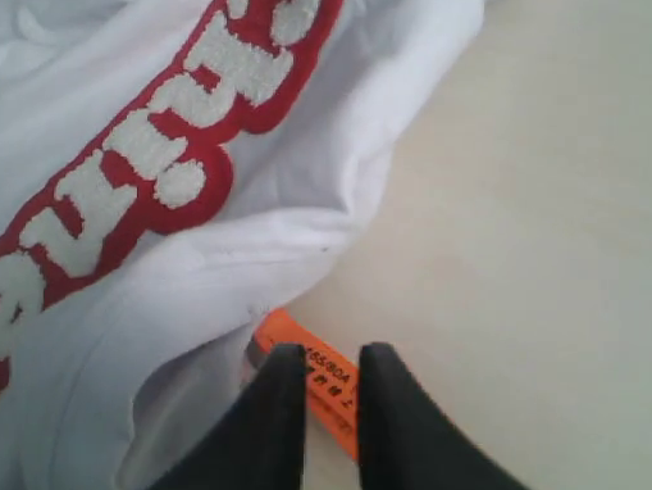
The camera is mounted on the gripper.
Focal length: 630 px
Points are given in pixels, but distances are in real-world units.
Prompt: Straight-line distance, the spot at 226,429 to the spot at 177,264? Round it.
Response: around 3 in

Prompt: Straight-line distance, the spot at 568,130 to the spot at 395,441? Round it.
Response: around 6 in

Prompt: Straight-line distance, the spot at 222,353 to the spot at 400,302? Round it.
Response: around 2 in

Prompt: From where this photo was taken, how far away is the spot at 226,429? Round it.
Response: around 3 in

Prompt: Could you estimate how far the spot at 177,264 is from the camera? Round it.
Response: around 7 in

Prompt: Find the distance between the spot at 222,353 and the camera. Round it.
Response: around 7 in

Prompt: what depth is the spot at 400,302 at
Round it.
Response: around 8 in

